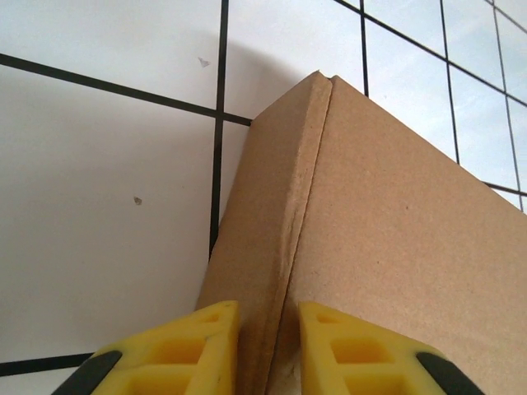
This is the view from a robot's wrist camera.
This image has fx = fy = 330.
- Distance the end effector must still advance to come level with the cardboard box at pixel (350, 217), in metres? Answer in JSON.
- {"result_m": 0.030}
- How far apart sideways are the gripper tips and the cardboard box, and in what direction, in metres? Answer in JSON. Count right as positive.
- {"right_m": 0.029}
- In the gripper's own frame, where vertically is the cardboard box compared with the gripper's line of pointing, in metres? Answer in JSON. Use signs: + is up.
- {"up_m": 0.016}
